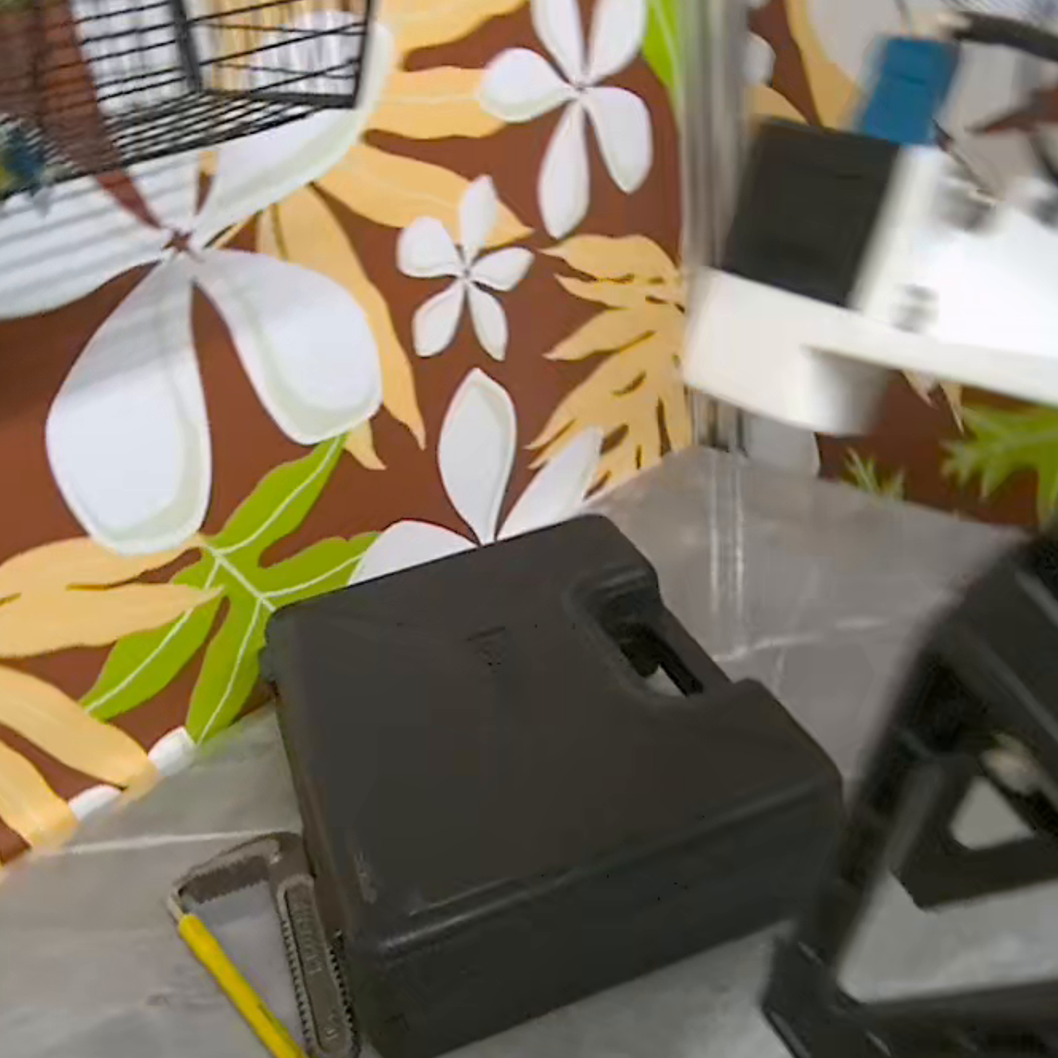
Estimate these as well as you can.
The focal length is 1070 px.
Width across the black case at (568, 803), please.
7.4 inches.
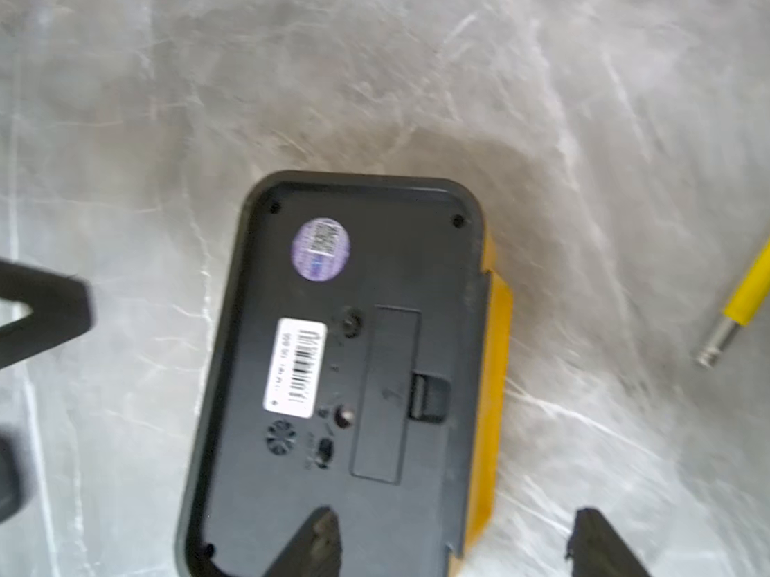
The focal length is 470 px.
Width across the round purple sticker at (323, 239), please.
0.9 inches.
